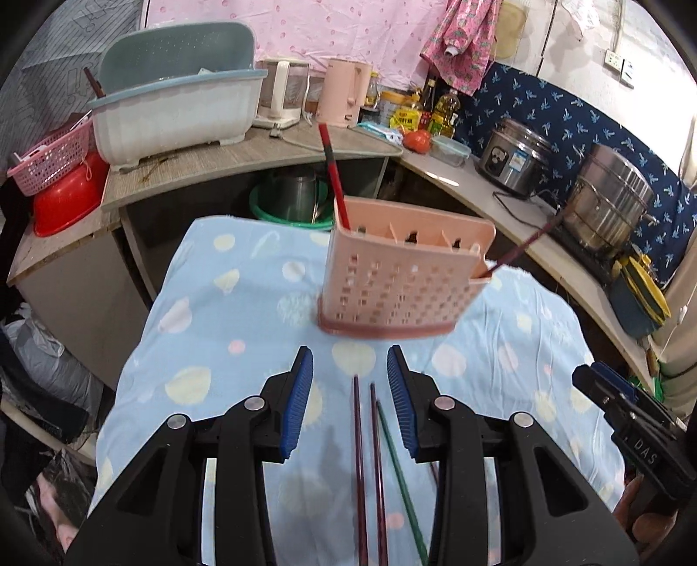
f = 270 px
I want to know how far the point at (149,139) is from the camera. In meters, please.
~0.369 metres
Report the point-to-point distance between the point at (447,305) and the point at (276,188). In meters, please.
~0.658 metres
Tell me the distance from the viewpoint to the point at (287,121). In meters, please.
~0.655 metres
distance from camera to the point at (276,188) in meters?
~0.764 metres
Can you measure the point at (287,121) to the point at (181,463) in meters?
~0.805 metres
What is the depth value of the point at (447,305) in meters?
~0.295 metres
Estimate depth: the point at (181,463). In meters, please.
~0.048 metres
